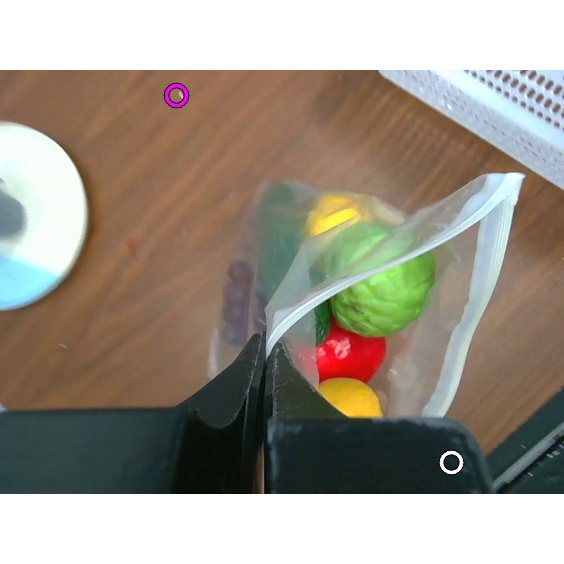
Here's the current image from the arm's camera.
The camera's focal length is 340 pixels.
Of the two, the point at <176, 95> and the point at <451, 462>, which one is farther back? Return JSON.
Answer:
{"answer": "point at <176, 95>"}
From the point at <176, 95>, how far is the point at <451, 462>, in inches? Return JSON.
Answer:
{"answer_in": 17.4}
